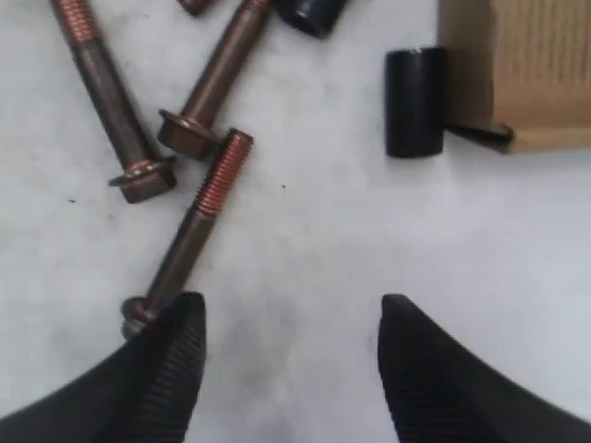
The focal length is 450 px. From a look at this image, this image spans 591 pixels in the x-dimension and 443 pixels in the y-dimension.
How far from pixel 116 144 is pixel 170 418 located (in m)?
0.077

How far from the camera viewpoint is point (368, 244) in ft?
0.537

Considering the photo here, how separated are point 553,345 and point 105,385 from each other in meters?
0.181

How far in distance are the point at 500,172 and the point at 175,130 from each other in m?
0.116

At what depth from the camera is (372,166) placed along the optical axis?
0.157 metres

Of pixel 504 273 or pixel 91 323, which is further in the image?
pixel 504 273

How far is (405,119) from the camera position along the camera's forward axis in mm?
142

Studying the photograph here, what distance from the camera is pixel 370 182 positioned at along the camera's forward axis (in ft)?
0.519

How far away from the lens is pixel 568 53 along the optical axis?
15.6 cm

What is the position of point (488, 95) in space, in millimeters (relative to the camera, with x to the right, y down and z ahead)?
(51, -28, 121)

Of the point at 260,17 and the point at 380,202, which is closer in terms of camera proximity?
the point at 260,17

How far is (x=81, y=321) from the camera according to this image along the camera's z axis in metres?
0.153

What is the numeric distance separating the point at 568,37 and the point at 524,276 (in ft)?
0.289

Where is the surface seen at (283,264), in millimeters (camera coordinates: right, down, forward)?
(-4, 22, 160)

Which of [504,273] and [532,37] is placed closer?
[532,37]

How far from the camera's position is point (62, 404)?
0.067 metres

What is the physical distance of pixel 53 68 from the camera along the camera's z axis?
0.439ft
